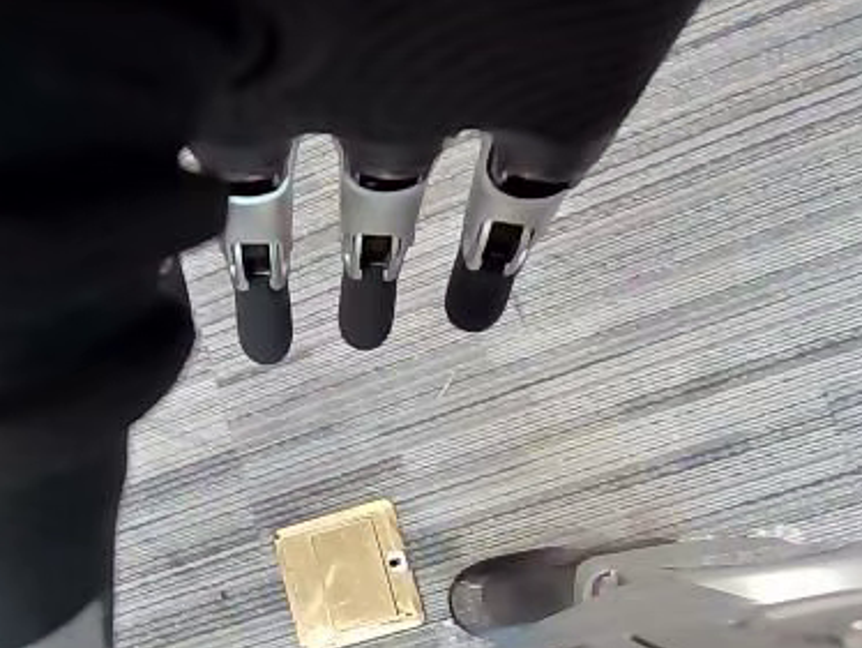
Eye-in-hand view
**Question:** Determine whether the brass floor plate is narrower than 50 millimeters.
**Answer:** no

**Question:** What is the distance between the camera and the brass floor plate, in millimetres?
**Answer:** 617

